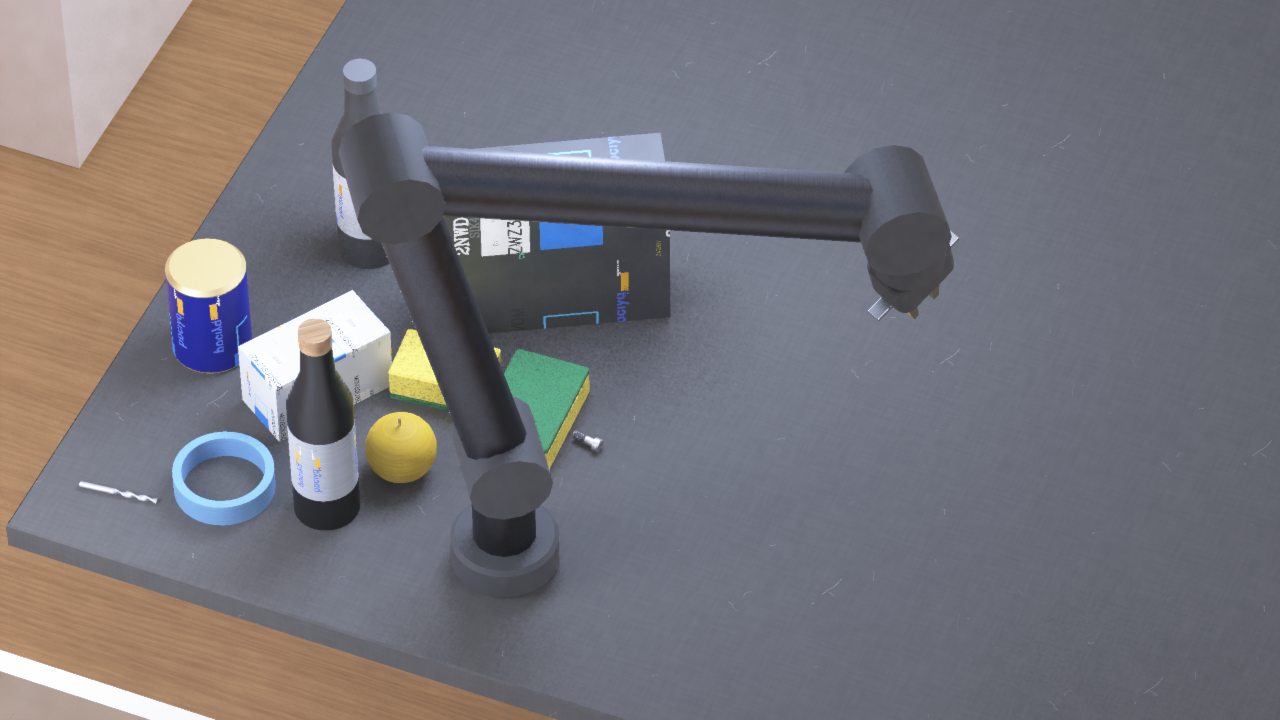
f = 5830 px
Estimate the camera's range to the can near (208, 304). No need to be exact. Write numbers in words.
Five hundred thirty centimetres
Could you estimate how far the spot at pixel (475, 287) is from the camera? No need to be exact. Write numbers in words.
Five hundred thirty-six centimetres
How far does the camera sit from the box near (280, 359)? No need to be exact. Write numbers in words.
Five hundred twenty-eight centimetres
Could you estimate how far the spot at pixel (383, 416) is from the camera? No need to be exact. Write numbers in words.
Five hundred twenty-seven centimetres
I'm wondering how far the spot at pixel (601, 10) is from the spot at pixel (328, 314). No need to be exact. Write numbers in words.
Fifty-four centimetres
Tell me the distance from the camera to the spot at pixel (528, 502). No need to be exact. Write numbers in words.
Five hundred eleven centimetres
